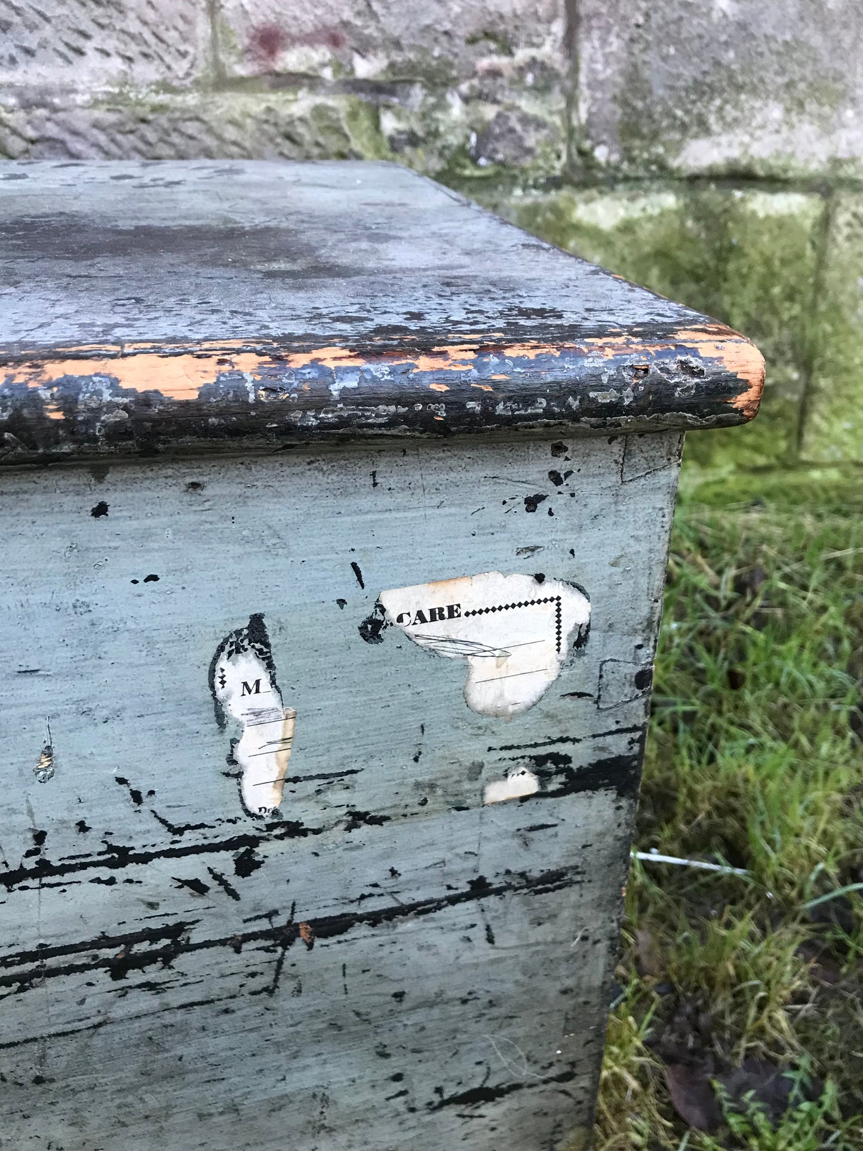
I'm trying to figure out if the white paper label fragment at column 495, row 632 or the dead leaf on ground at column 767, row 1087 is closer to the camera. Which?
the white paper label fragment
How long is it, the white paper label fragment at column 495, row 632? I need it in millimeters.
78 mm or so.
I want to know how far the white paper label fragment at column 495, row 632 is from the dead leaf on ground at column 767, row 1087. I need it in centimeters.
About 36 cm apart.
